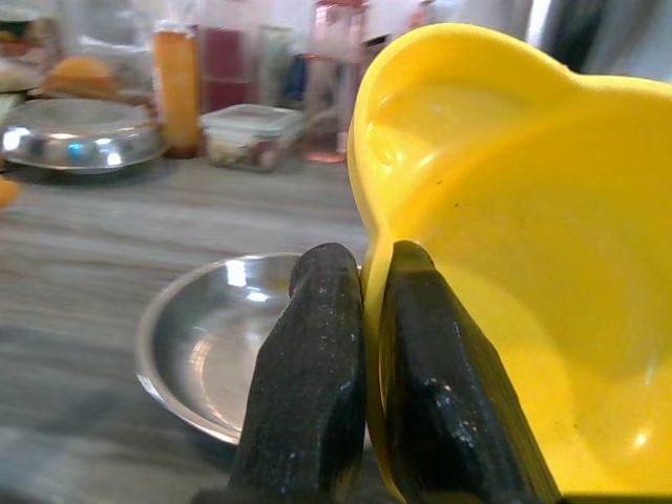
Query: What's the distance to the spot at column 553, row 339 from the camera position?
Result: Somewhere near 0.13 m.
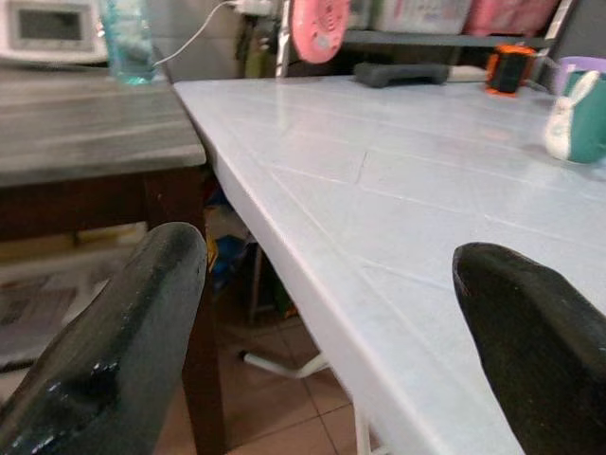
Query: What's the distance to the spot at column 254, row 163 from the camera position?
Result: Somewhere near 0.39 m.
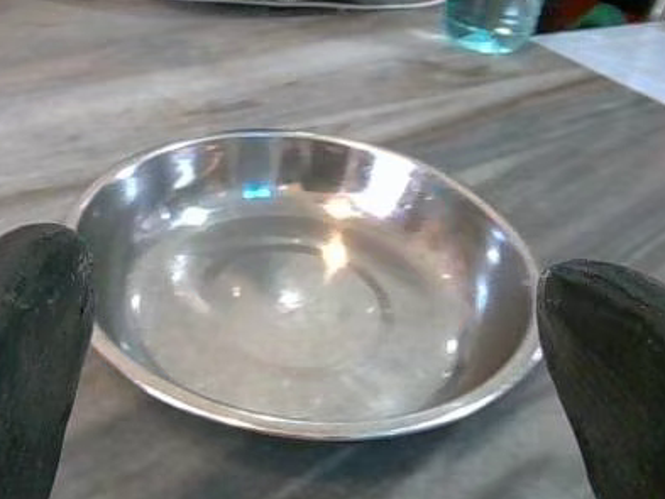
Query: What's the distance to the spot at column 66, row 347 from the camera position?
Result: Somewhere near 0.09 m.
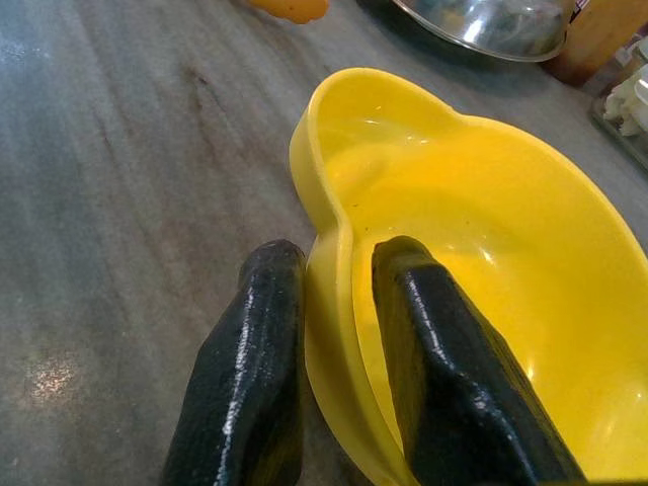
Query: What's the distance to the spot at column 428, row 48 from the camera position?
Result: Somewhere near 0.27 m.
